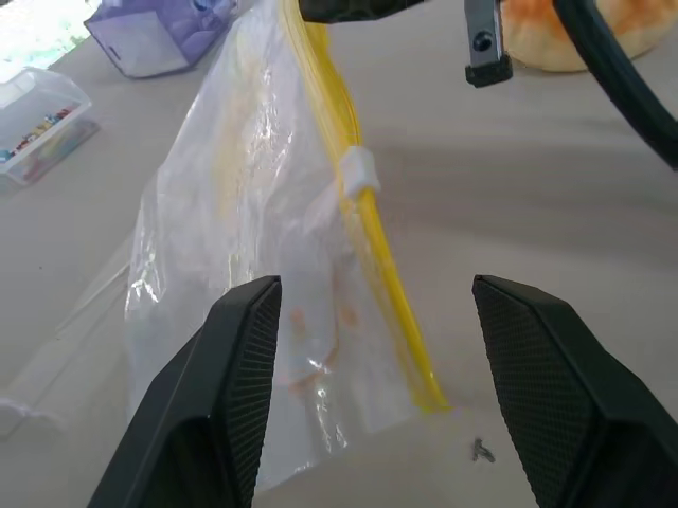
the spot at 21,187 z distance from camera (centimeters): 36.0
the spot at 97,425 depth value (centimeters): 19.0
depth of the spot at 529,64 (centimeters): 25.2
